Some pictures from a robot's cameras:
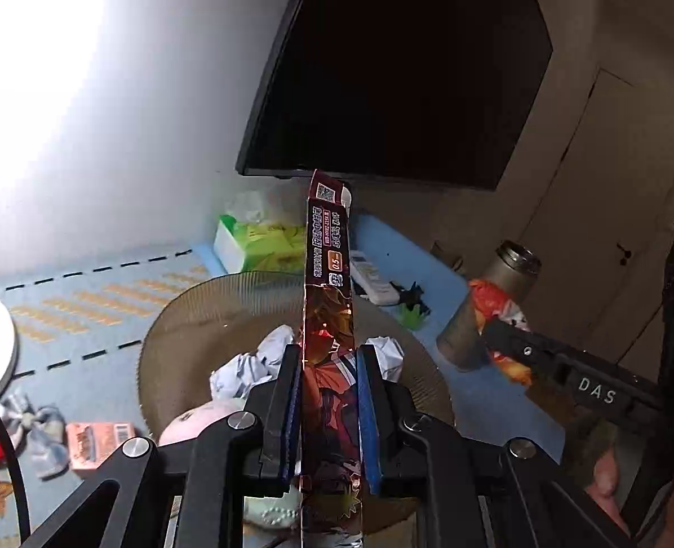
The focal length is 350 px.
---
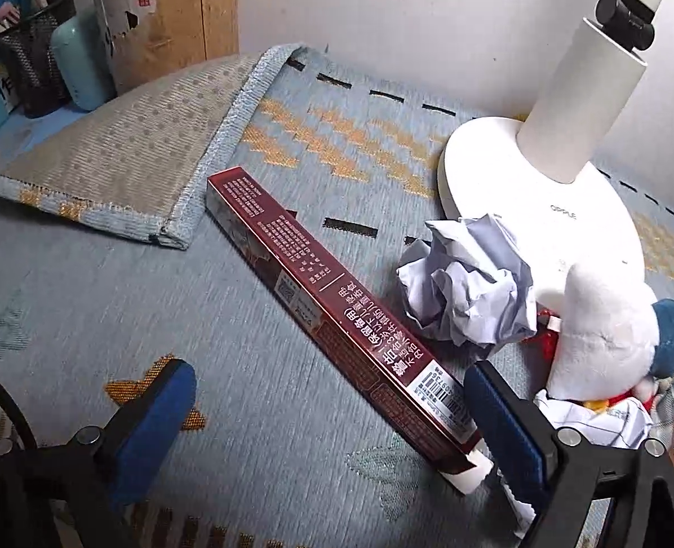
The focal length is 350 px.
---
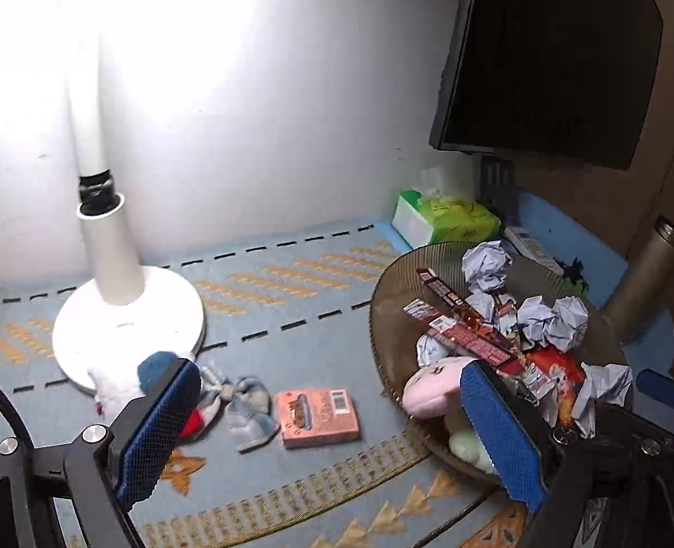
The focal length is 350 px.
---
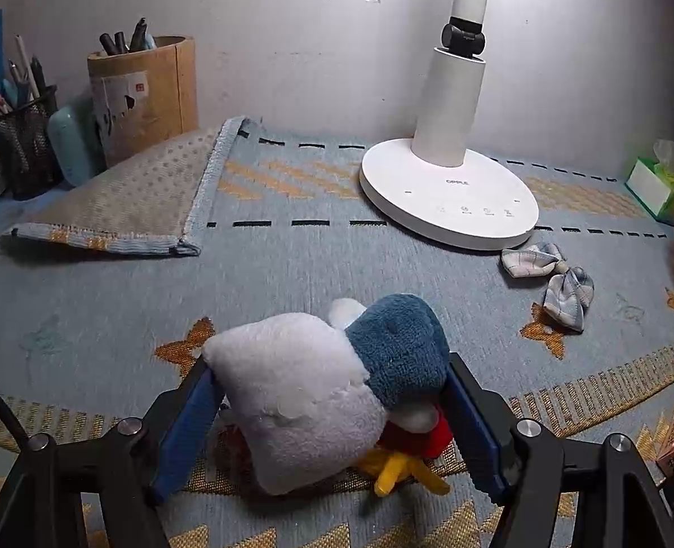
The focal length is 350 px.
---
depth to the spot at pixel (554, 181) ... 13.4 in.
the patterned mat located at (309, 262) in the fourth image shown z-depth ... 8.2 in.
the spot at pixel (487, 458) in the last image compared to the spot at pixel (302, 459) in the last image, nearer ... The spot at pixel (487, 458) in the last image.
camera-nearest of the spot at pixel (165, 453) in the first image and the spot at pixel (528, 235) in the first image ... The spot at pixel (165, 453) in the first image.
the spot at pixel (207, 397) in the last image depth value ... 3.7 in.
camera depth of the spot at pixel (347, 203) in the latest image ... 10.2 in.
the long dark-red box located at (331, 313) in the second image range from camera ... 4.9 in.
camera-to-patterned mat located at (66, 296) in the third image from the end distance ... 5.1 in.
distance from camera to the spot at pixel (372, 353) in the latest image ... 3.9 in.
